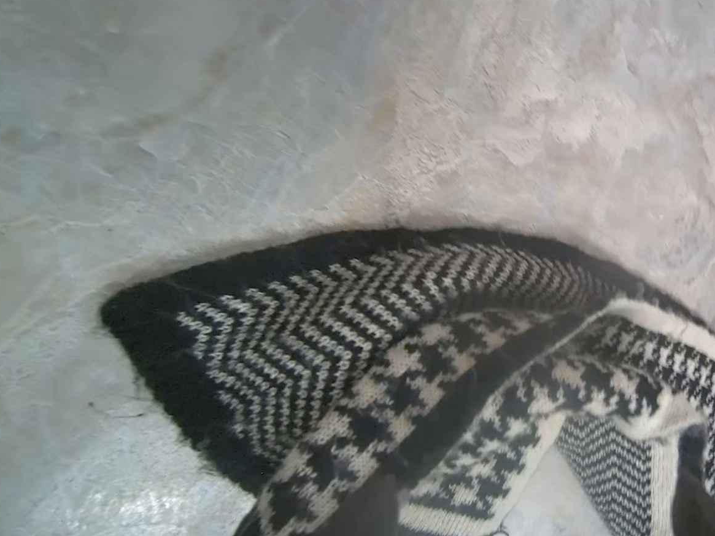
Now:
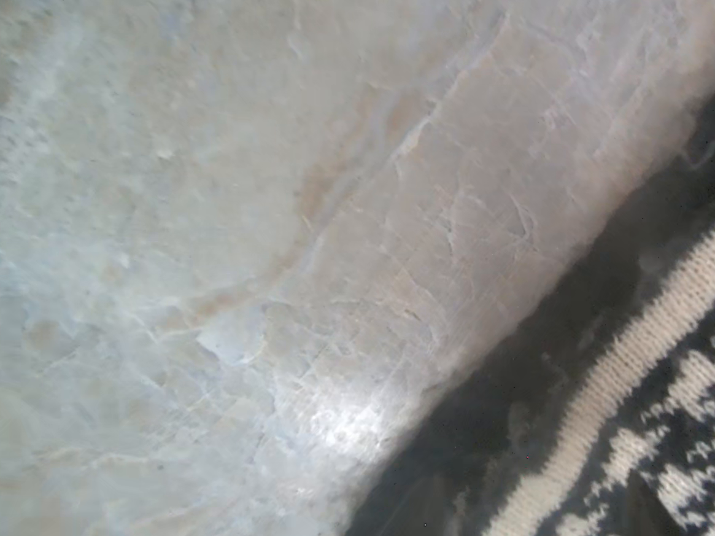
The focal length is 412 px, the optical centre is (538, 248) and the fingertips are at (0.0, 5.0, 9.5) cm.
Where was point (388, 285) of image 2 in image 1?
[267, 116]
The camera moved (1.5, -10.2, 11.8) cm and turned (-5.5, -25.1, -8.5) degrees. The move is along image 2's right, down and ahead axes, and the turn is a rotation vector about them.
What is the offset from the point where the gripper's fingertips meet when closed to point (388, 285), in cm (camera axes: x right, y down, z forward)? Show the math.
In image 1: (267, 116)
Lens distortion: small, but non-square pixels can throw off triangulation
Depth ≈ 10.8 cm
Right of the camera = (x − centre x) × depth / focal length = (388 − 538) × 10.8 / 412 = -3.9 cm
Down from the camera = (y − centre y) × depth / focal length = (285 − 248) × 10.8 / 412 = 1.0 cm
Offset = (right, down, depth) − fingertips = (-3.9, 1.0, 10.8) − (0.0, 5.0, 9.5) = (-3.9, -4.0, 1.3) cm
Between the fingers? no
